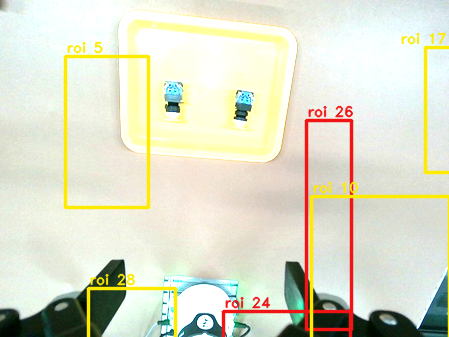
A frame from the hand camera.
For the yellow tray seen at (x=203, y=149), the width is 13 inches.
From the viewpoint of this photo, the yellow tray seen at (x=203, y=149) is 23 inches away.
